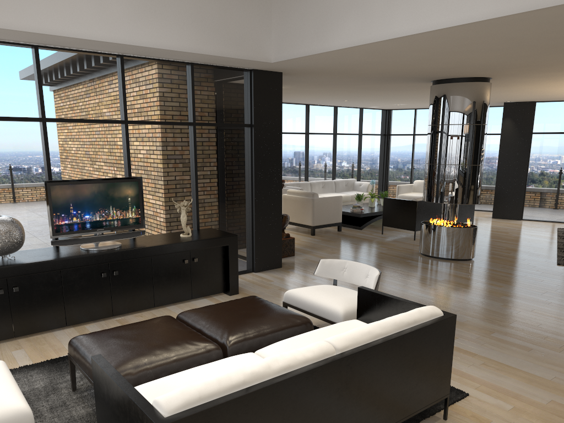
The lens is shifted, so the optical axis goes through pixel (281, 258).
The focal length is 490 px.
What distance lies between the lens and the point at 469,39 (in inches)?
176

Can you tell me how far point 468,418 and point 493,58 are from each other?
13.6 ft

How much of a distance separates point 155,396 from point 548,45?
15.8 ft

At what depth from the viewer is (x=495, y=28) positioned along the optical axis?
13.3 feet

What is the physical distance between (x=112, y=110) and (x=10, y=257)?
6.33ft

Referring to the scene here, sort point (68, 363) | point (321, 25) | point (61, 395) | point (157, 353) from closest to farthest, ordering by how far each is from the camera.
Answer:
point (157, 353) → point (61, 395) → point (68, 363) → point (321, 25)

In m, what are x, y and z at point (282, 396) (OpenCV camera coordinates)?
(0.00, 0.64, 2.26)

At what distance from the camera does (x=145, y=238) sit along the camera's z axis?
18.2 ft

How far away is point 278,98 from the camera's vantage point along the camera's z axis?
663 centimetres

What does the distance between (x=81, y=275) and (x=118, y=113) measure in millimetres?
1901

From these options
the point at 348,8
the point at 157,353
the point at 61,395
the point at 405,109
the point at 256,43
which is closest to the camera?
the point at 157,353

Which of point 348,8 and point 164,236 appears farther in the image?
point 164,236

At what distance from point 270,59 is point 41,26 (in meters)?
2.52

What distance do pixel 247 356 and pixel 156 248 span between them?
251cm

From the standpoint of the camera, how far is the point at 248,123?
6.52 meters

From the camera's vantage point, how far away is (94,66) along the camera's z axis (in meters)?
5.19

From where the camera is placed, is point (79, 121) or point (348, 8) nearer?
point (348, 8)

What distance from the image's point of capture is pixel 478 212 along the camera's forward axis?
42.8ft

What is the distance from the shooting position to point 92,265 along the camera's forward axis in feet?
16.0

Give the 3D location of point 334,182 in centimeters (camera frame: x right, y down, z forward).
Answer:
(138, -200, 1276)

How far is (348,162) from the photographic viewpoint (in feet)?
44.0

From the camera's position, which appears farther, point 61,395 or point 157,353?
point 61,395

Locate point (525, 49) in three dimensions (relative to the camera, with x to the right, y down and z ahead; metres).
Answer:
(2.48, -2.12, 4.95)
